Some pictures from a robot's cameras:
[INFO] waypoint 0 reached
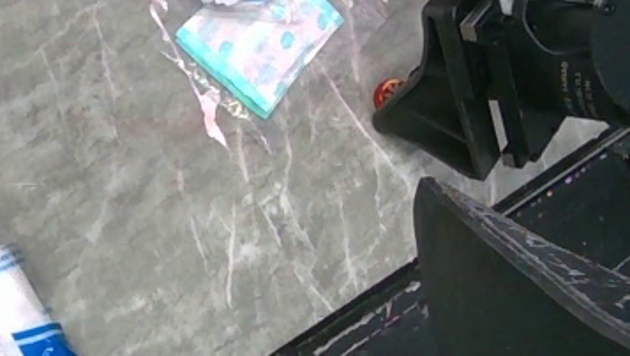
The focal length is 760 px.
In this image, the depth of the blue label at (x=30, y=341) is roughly 307 millimetres.
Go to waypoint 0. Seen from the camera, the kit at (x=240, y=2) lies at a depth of 414 millimetres.
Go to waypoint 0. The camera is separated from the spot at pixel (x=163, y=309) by 367 millimetres.
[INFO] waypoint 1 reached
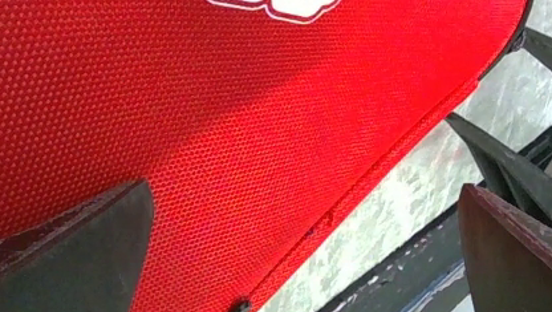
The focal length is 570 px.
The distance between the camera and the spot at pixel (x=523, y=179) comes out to 289 millimetres.
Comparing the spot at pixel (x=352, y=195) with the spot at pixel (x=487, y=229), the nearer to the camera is the spot at pixel (x=487, y=229).
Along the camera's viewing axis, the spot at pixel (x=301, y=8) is 162 millimetres out.
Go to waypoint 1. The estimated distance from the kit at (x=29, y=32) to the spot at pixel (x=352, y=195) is 139 millimetres.
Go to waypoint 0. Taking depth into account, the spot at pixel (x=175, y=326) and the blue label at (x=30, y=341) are 79 millimetres apart.
